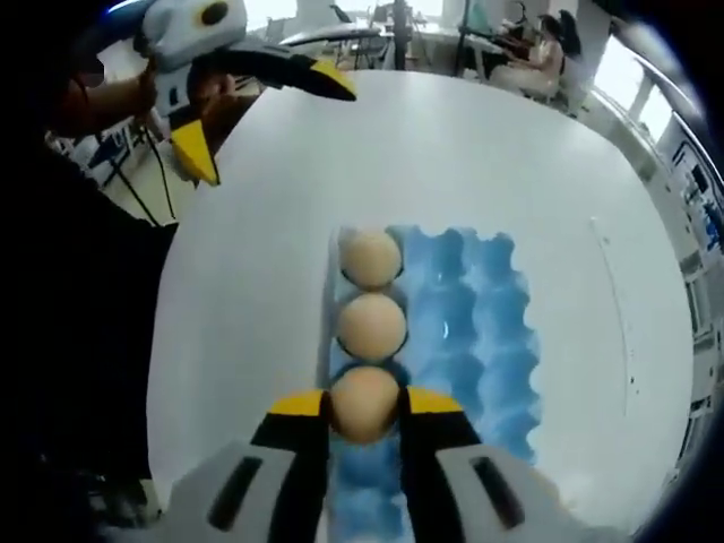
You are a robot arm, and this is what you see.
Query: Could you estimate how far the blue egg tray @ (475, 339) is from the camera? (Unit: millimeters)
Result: I'd say 137 mm.
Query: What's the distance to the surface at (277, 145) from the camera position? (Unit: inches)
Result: It's about 11.1 in away.
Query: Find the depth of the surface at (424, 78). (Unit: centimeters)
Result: The depth is 39.2 cm.
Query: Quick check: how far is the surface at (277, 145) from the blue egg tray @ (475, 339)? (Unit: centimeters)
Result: Roughly 33.4 cm in a straight line.
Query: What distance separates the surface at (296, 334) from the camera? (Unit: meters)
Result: I'd estimate 0.179 m.
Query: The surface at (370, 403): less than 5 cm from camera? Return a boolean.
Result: false
